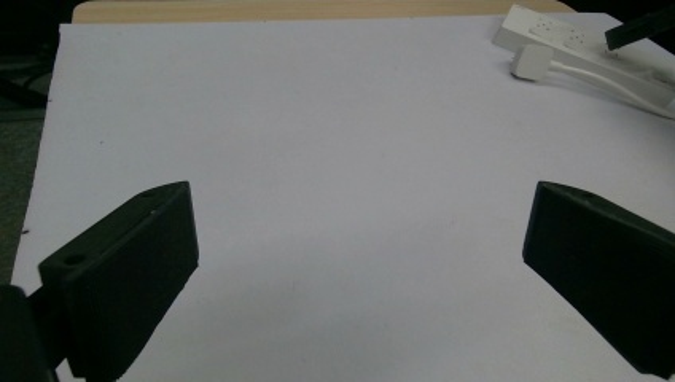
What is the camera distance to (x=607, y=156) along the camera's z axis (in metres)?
0.340

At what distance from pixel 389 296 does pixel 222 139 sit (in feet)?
0.571

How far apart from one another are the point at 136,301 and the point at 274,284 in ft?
0.475

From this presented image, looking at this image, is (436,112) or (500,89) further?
(500,89)

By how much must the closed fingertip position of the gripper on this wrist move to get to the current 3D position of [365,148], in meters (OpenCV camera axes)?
(0.013, -0.038, 0.181)

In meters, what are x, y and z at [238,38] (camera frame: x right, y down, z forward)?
(-0.106, -0.162, 0.366)

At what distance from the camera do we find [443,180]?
0.931 feet

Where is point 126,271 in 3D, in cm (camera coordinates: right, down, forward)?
(-4.0, 1.5, 6.5)

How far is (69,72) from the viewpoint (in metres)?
0.295

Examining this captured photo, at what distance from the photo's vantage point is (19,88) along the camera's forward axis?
43.77 inches

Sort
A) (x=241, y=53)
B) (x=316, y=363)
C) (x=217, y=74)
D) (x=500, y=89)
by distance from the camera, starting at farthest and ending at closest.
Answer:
(x=500, y=89) > (x=241, y=53) > (x=217, y=74) > (x=316, y=363)

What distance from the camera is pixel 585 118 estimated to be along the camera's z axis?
0.377 metres

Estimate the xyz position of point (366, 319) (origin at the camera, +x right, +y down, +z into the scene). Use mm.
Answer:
(17, 76, 204)

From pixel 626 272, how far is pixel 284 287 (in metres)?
0.171

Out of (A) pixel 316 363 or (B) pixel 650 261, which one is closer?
(B) pixel 650 261

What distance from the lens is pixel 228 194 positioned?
243mm

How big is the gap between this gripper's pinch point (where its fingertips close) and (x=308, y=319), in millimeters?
116

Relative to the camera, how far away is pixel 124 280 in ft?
0.212

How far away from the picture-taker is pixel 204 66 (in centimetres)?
32.8

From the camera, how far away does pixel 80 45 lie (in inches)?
12.59

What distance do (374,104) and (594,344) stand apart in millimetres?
249

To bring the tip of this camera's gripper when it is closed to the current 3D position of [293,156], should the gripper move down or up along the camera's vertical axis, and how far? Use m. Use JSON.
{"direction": "up", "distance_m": 0.029}

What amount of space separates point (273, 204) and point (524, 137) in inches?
10.05

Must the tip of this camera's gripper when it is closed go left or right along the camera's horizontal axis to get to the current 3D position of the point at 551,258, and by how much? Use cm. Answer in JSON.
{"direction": "right", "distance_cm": 4.5}

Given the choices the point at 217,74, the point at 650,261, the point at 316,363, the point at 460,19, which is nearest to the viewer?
the point at 650,261

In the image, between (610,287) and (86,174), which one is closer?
(610,287)

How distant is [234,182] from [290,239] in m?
0.062
